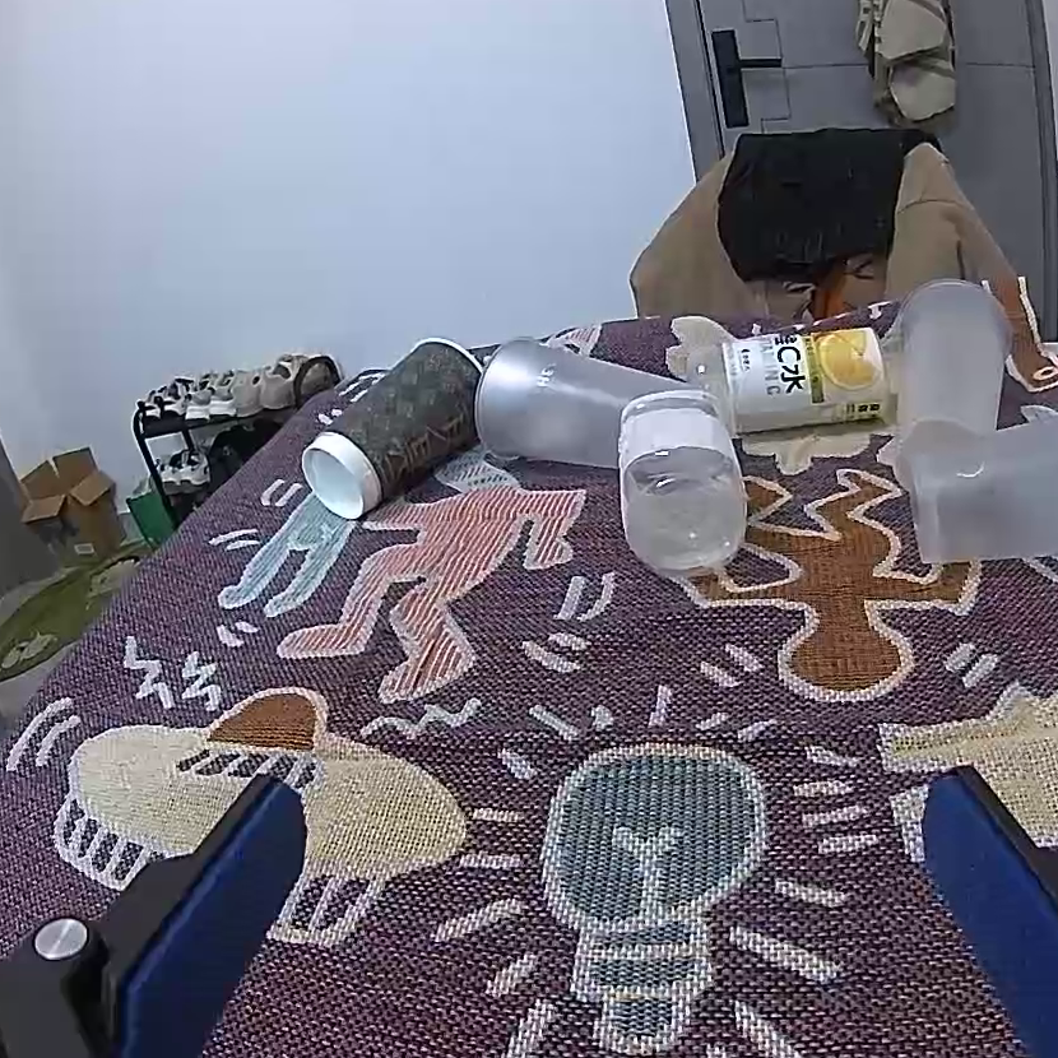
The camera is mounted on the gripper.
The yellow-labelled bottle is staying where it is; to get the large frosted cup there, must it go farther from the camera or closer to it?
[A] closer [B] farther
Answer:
[B]
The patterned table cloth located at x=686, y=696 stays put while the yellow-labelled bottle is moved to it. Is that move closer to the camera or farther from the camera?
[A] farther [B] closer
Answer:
[B]
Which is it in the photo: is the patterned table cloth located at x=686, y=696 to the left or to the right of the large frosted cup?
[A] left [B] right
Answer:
[A]
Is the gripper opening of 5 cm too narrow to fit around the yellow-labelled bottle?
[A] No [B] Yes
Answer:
[B]
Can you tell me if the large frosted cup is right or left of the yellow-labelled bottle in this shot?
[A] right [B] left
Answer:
[A]
